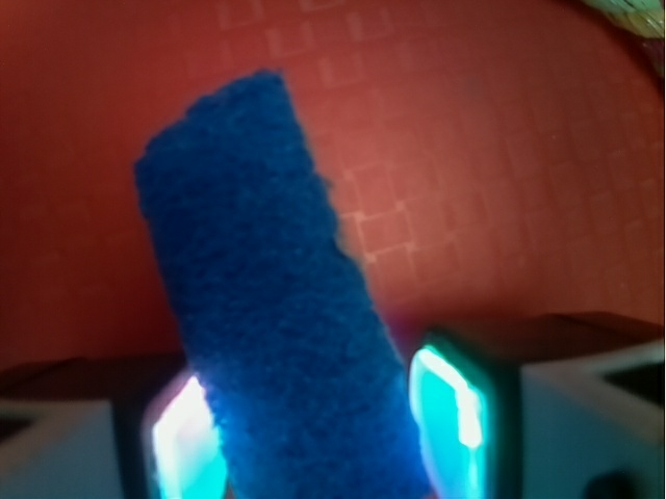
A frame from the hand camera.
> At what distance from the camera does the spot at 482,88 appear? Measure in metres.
0.068
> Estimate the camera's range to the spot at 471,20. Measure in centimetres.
6.8
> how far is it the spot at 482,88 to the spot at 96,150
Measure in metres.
0.078
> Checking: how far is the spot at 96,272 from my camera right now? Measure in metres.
0.065
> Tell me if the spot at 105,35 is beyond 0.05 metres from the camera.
yes
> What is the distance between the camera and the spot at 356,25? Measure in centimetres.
6.6
